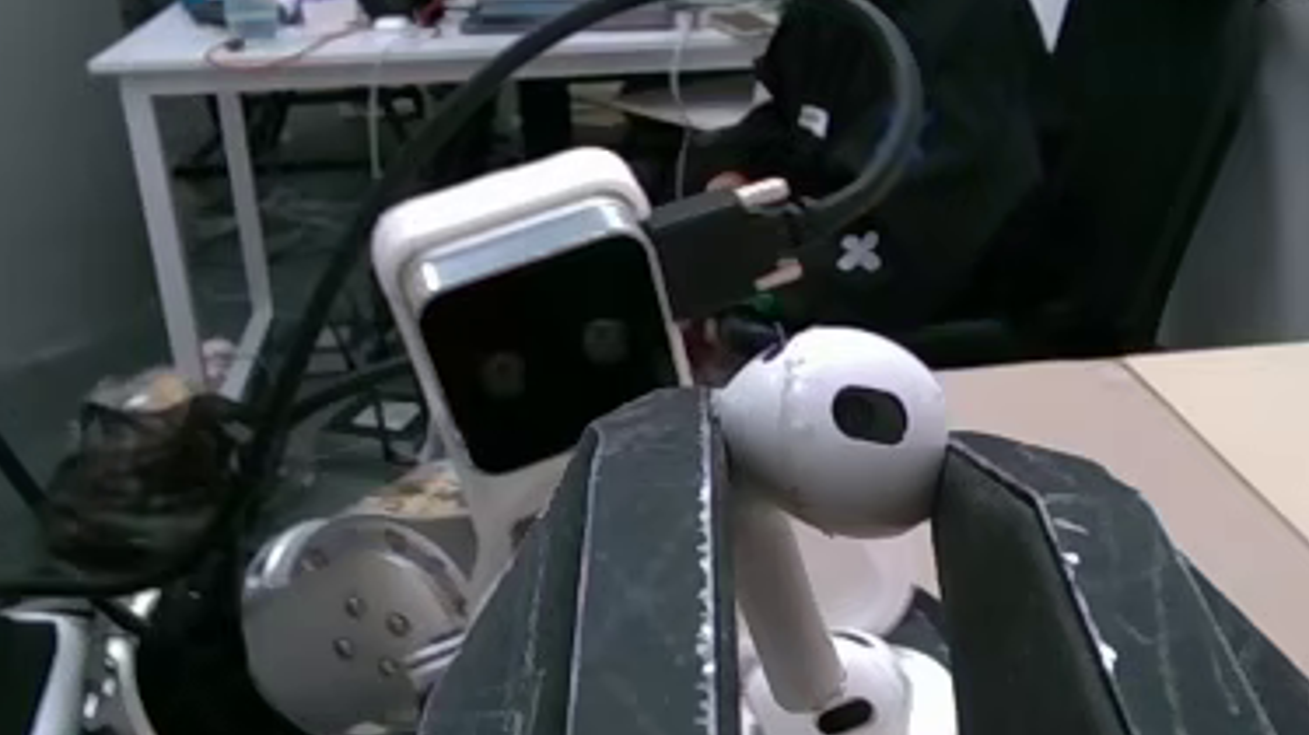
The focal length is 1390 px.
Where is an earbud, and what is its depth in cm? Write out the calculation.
Pixel: (838, 428)
Edges: (831, 330), (831, 530)
Apparent size = 530 - 330 = 200 px
Actual size ≈ 1.5 cm
Depth = focal length × actual size / apparent size = 1390 × 1.5 / 200 = 10.4 cm
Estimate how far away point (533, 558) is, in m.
0.075
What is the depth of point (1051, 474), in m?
0.085
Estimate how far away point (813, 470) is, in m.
0.100
